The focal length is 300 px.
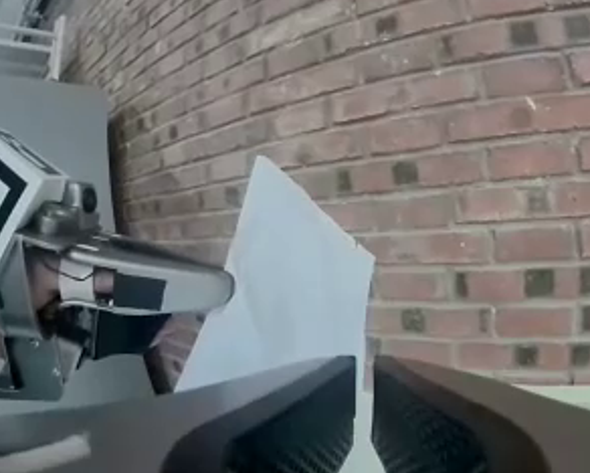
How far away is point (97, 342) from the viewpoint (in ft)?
0.678

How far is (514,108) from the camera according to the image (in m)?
0.315

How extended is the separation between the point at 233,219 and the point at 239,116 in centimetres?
21.0

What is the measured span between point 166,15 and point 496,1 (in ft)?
2.617

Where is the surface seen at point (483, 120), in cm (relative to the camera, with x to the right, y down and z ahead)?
(25.1, -15.9, 34.2)

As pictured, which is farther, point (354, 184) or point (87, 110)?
point (87, 110)

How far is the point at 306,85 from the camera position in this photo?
1.620 ft

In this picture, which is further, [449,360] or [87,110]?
[87,110]

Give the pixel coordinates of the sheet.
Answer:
[296,273]

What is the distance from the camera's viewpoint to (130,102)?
84.3 centimetres

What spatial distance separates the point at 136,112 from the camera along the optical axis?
2.713 feet

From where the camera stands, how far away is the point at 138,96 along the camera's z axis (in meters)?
0.813

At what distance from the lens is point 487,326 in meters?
0.387

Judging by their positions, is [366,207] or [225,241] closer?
[366,207]

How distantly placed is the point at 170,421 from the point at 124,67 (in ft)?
3.604

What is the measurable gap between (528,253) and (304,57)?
0.483 m

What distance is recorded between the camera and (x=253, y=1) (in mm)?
533

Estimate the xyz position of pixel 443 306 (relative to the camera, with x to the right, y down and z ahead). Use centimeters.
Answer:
(22.2, 11.0, 42.2)
